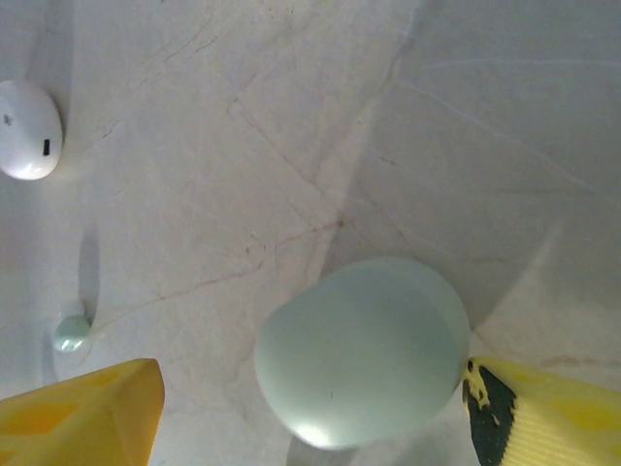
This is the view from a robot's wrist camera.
Of the white case at pixel 29,129 and the pale green oval case at pixel 361,349, the object with the larger distance to the gripper's fingertips is the white case.
toward the pale green oval case at pixel 361,349, the camera-relative depth direction for the tiny pale green earbud: closer
Left/right direction to push the pale green oval case at pixel 361,349 to the tiny pale green earbud: left.
For the white case at pixel 29,129 versus the tiny pale green earbud in the camera frame, the vertical direction is up.
